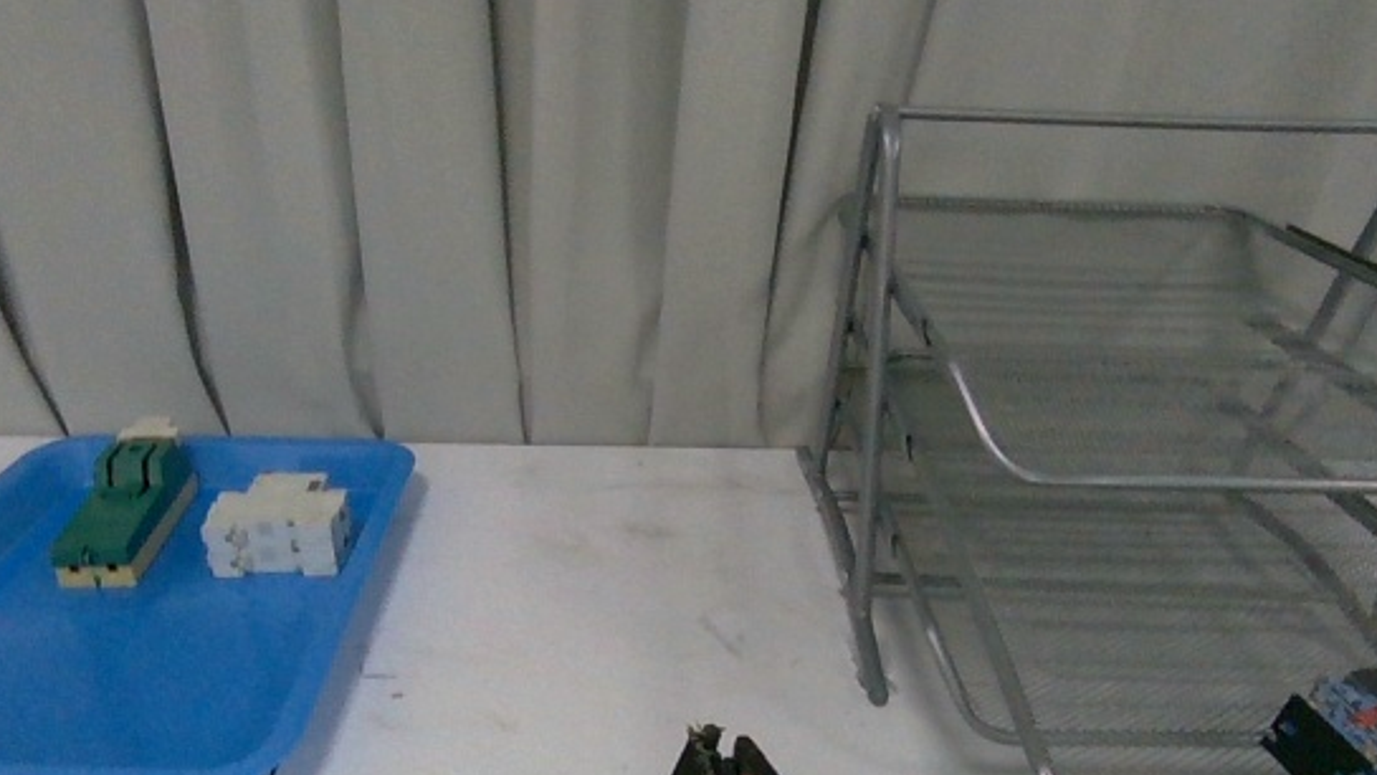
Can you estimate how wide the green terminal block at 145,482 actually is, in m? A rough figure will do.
0.05 m
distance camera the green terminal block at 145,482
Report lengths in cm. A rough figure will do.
61 cm
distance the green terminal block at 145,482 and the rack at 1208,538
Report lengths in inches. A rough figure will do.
26 in
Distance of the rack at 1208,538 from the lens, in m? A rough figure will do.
0.64 m
